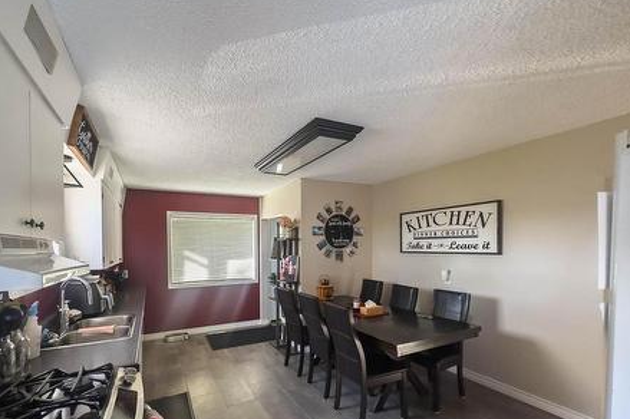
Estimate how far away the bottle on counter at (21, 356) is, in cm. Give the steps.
Endpoints: (18, 329), (24, 376)
Physical size: about 22.7 cm
Apparent size = sqrt((24 - 18)^2 + (376 - 329)^2) = 47 px
Focal length: about 290 px
Depth = focal length * physical size / apparent size = 290 * 22.7 / 47 = 140.1 cm
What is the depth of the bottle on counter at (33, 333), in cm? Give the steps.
Endpoints: (33, 302), (33, 359)
Physical size: about 31.3 cm
Apparent size = 359 - 302 = 57 px
Depth = focal length * physical size / apparent size = 290 * 31.3 / 57 = 159.2 cm
